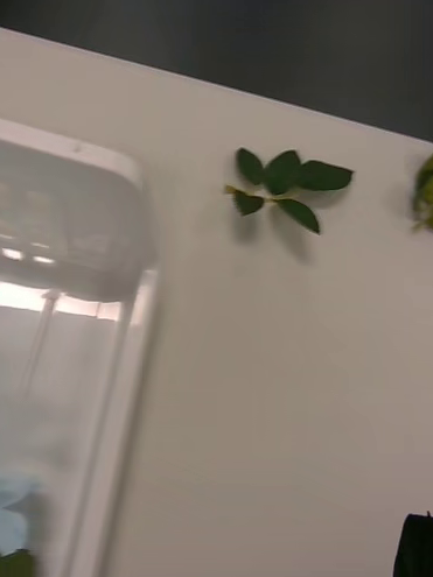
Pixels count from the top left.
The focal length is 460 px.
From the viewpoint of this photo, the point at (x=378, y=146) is 496 millimeters away.
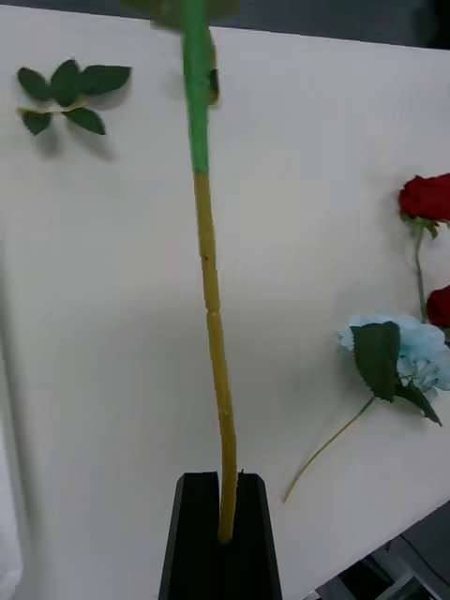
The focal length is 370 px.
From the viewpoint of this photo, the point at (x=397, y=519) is 495 millimeters away.
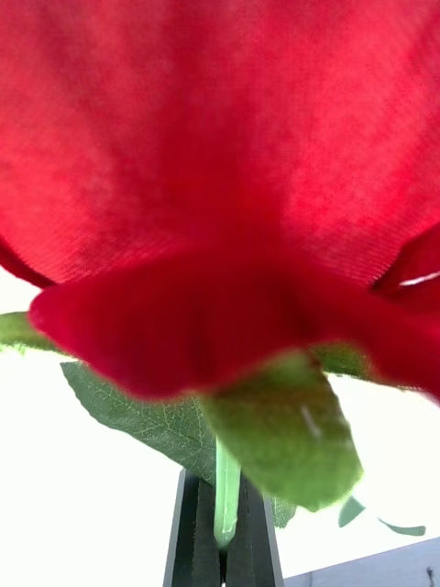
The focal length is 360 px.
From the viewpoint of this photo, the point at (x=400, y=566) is 363 millimeters away.
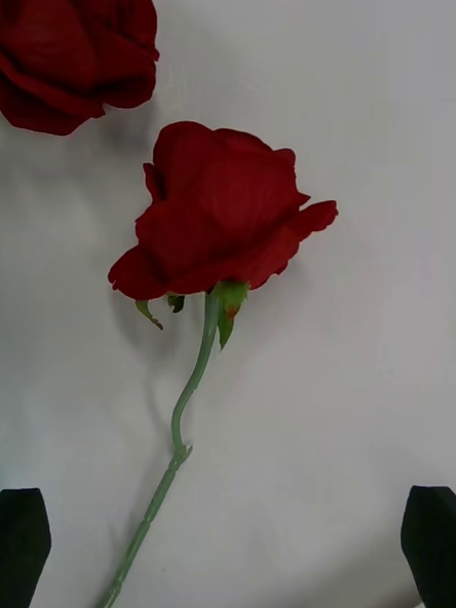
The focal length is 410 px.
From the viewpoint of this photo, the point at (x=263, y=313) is 207 millimeters away.
